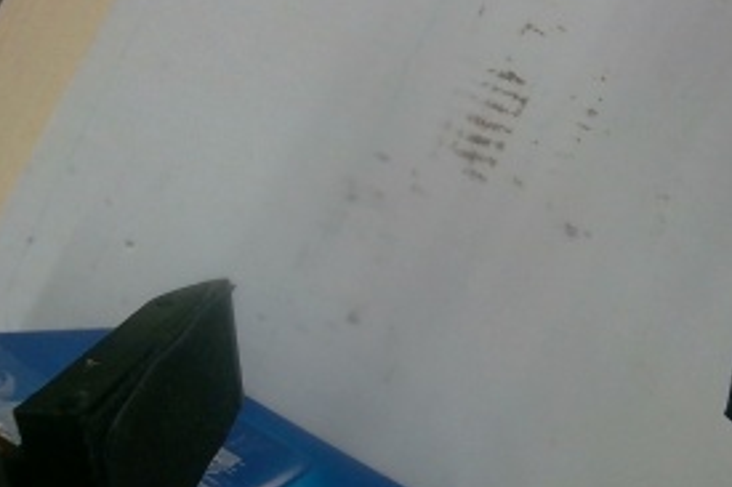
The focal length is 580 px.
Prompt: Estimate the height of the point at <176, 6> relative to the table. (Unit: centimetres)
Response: ~0.0 centimetres.

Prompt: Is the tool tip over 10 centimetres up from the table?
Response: Yes.

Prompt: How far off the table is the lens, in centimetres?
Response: ~35.6 centimetres.

